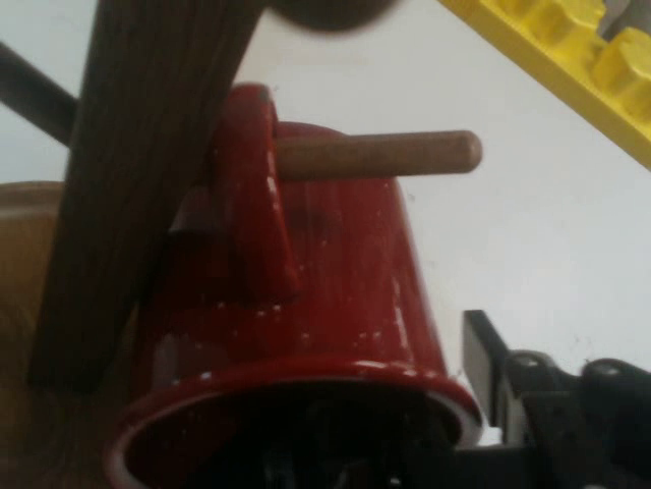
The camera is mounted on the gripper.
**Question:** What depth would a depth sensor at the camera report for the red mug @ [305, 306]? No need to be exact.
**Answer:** 128 millimeters.

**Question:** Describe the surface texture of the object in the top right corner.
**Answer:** Raised, rounded bumps.

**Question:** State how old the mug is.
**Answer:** Can't tell from the photo.

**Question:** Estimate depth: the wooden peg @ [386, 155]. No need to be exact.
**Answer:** 130 millimeters.

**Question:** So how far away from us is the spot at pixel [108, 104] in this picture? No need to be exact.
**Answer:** 113 millimeters.

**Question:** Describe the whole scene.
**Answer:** A glossy red mug hangs by its handle on a wooden peg, next to a dark wooden post, with its open rim facing the camera. A yellow object is partly visible at the top right against a white surface. Black mechanical parts, likely the gripper, show at the bottom right.

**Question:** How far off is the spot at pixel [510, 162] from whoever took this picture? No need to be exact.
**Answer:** 446 millimeters.

